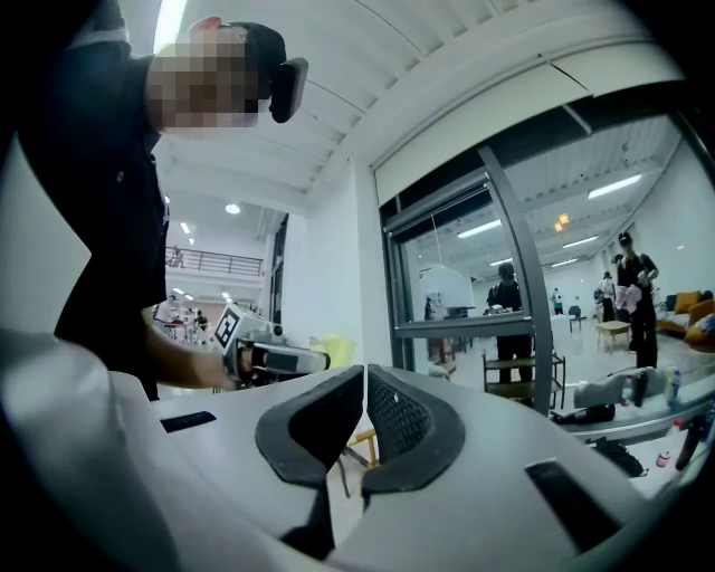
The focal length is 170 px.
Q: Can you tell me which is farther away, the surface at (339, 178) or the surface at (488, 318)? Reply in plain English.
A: Of the surface at (339, 178) and the surface at (488, 318), the more distant from the viewpoint is the surface at (339, 178).
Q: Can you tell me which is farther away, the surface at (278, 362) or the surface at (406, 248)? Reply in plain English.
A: Of the surface at (278, 362) and the surface at (406, 248), the more distant from the viewpoint is the surface at (406, 248).
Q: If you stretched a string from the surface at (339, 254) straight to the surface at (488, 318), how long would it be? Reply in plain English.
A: Measured in 3D, the distance from the surface at (339, 254) to the surface at (488, 318) is 1.15m.
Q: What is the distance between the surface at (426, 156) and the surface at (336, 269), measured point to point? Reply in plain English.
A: The distance separating the surface at (426, 156) and the surface at (336, 269) is roughly 1.11m.
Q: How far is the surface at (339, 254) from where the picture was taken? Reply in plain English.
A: Seen from the camera, the surface at (339, 254) lies at a depth of 1.40m.
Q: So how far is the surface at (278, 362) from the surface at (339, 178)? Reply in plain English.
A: The distance of the surface at (278, 362) from the surface at (339, 178) is about 1.86m.
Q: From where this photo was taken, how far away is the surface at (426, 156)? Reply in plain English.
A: The surface at (426, 156) has a depth from the camera of 1.00m.
